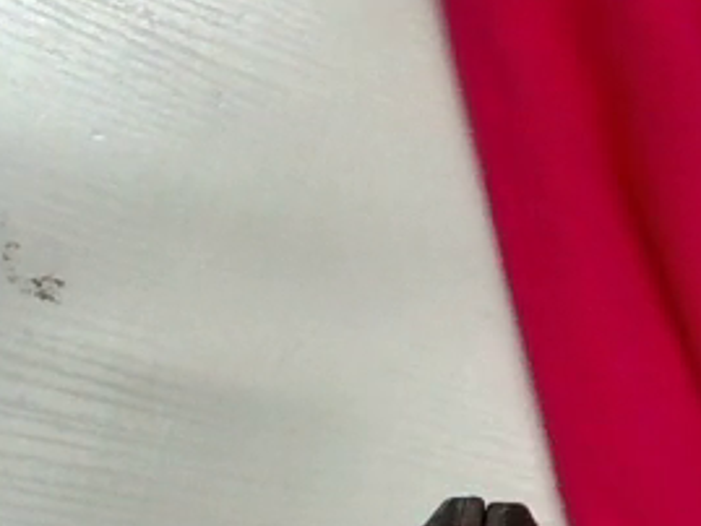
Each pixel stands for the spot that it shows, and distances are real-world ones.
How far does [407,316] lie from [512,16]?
0.09 metres

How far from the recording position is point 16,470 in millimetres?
261

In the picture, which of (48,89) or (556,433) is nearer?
(48,89)

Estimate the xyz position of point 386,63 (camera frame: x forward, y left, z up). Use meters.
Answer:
(0.274, -0.010, 0.051)

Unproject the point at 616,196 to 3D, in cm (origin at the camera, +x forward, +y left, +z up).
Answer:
(30.2, -7.9, 2.0)

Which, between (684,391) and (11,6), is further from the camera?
(684,391)

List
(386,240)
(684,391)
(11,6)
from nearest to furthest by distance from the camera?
(11,6) → (386,240) → (684,391)

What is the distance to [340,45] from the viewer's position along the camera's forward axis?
10.63 inches

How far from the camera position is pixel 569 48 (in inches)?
11.31

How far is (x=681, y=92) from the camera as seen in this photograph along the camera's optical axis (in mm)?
292

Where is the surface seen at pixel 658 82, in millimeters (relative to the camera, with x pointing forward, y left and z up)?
(290, -88, 52)

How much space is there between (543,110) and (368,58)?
0.05 metres

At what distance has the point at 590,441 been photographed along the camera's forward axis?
1.027ft

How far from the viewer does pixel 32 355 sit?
0.26 meters

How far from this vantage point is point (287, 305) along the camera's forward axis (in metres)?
0.28

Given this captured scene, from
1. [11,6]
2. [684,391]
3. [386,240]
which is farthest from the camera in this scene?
[684,391]

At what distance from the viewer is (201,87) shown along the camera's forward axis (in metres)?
0.26

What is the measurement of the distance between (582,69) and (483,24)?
0.03m

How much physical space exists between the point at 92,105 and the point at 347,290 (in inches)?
3.04

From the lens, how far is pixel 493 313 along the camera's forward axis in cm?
29.7

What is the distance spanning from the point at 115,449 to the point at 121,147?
0.247 ft

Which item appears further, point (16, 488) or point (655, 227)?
point (655, 227)

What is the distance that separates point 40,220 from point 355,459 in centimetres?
10.4
